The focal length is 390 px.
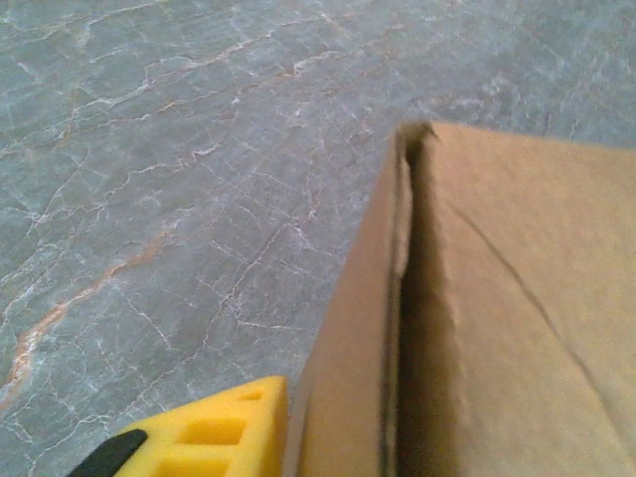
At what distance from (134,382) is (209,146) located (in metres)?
0.126

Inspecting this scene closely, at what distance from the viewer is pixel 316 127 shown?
0.767 feet

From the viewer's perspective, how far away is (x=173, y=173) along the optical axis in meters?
0.206

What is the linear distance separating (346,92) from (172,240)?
14.5 cm

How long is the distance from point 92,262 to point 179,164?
6.7cm

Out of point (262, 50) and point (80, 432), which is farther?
point (262, 50)

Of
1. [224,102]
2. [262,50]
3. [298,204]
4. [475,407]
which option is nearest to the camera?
[475,407]

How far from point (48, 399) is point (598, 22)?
46.4 centimetres

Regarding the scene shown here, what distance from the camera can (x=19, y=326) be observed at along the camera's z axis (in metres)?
0.160

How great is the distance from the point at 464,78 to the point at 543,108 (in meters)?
0.058

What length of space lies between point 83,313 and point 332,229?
0.391 feet

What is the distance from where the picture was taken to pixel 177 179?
20.4 centimetres

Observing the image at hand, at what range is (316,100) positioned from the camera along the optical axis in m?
0.245

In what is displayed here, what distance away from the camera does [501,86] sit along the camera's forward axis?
0.274 meters

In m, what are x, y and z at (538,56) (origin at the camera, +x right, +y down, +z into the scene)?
(0.173, -0.141, 0.298)

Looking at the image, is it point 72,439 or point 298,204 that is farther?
point 298,204

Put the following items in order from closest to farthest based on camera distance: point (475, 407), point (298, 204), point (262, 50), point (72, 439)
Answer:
point (475, 407) < point (72, 439) < point (298, 204) < point (262, 50)

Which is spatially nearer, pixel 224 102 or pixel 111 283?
pixel 111 283

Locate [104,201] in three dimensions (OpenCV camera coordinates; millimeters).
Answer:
(-104, -19, 193)

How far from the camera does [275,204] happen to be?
20.4 centimetres

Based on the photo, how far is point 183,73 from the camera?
243 millimetres

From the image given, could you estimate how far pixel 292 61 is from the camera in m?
0.260

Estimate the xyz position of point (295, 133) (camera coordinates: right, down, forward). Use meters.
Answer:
(-0.010, -0.062, 0.229)
